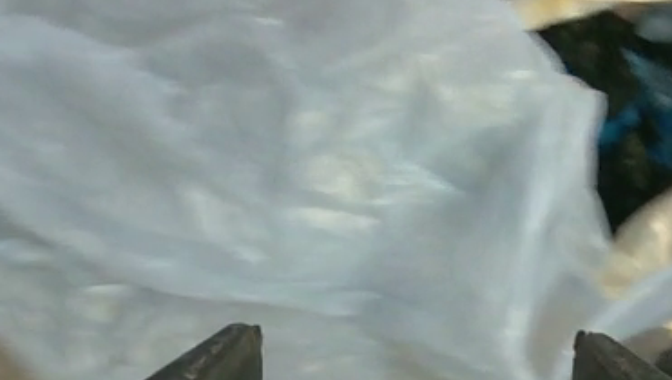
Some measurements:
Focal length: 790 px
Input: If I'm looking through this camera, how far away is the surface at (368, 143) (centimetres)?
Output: 29.5 cm
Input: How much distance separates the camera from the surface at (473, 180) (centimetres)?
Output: 29.2 cm
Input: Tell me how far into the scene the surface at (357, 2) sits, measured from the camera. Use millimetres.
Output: 304 mm
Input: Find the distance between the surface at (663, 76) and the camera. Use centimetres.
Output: 57.0 cm
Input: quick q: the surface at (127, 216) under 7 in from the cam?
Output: Nope
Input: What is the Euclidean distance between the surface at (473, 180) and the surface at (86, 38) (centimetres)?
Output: 15.6 cm
